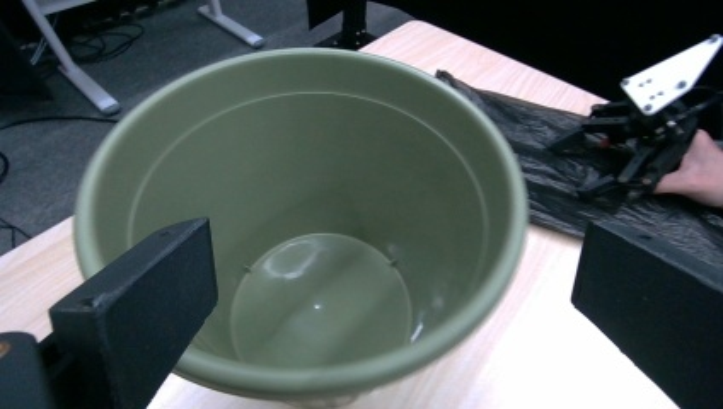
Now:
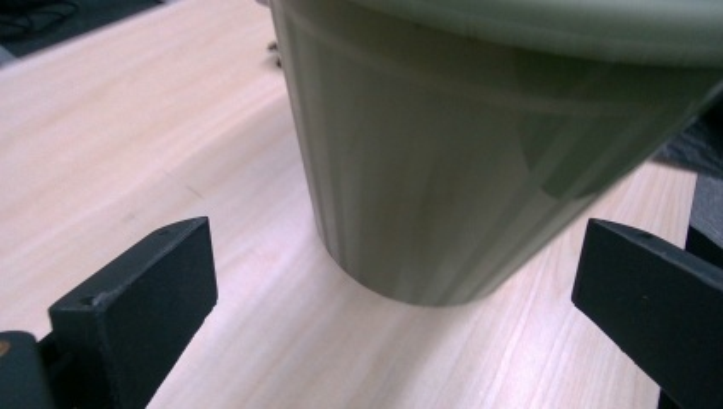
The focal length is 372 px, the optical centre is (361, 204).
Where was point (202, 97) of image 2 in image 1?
hidden
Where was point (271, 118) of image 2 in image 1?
hidden
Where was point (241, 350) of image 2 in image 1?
out of view
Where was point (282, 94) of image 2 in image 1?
hidden
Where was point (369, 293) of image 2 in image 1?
out of view
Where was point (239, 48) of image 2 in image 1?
hidden
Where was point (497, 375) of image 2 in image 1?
out of view
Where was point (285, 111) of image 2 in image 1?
hidden
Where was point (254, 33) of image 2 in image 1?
hidden
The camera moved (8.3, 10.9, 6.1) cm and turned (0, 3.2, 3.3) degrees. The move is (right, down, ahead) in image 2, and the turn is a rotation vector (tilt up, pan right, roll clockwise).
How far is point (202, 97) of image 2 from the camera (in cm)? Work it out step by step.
In image 1: hidden, so can't triangulate
Estimated depth: about 35.5 cm
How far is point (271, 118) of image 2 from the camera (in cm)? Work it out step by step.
In image 1: hidden, so can't triangulate
Estimated depth: about 34.2 cm
